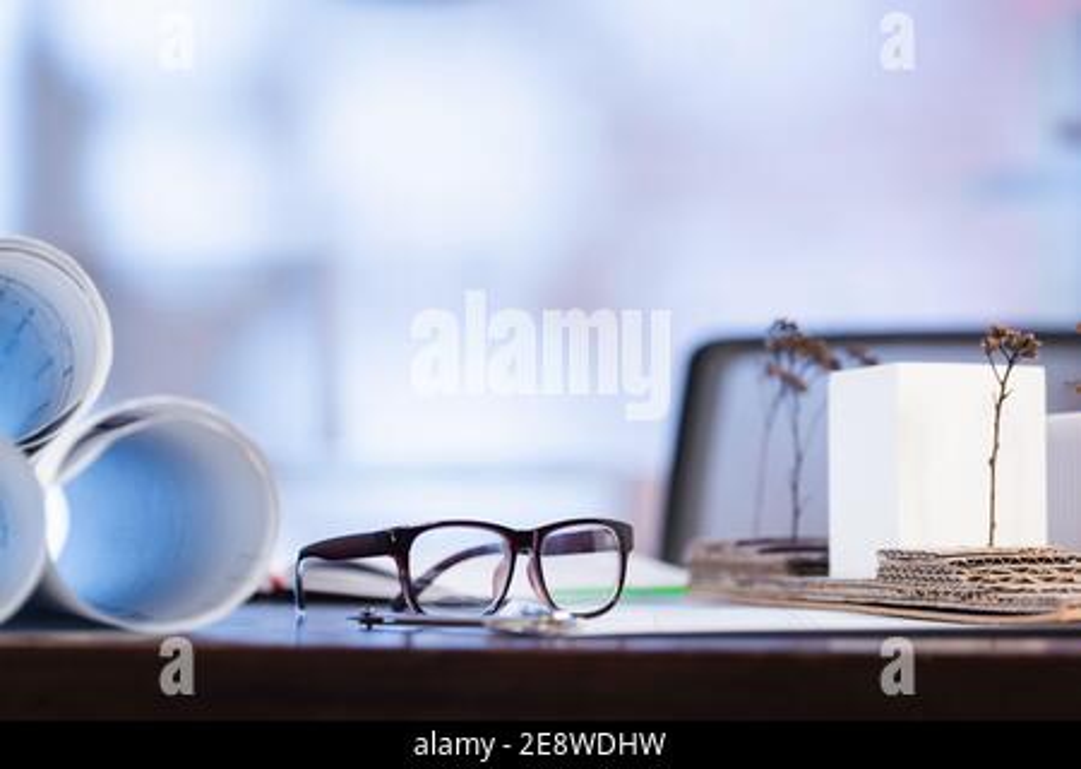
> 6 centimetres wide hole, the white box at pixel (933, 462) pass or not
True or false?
false
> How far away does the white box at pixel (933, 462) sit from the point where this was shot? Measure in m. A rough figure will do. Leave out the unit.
1.35
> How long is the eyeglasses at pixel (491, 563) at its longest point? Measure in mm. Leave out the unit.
157
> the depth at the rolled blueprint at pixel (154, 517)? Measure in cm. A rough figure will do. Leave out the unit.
110
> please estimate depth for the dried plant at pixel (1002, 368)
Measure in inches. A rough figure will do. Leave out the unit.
53
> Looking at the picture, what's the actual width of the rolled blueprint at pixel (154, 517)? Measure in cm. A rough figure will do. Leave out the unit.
10
